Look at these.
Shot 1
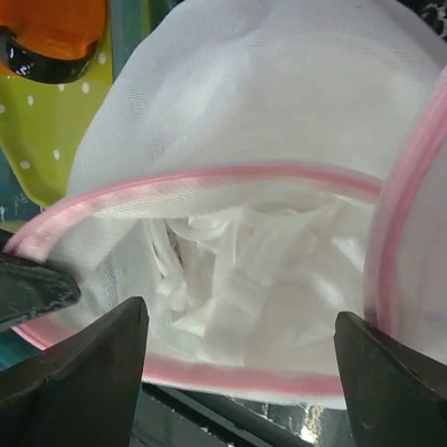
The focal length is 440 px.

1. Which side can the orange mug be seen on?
left
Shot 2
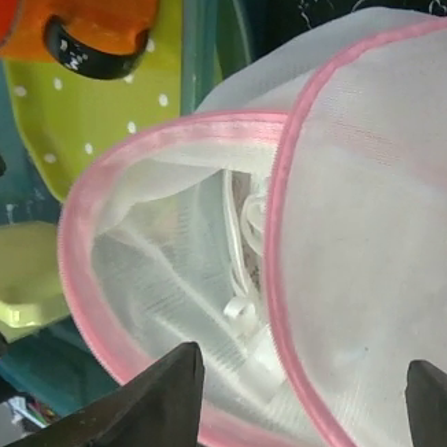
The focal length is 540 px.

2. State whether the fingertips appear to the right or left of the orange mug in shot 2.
right
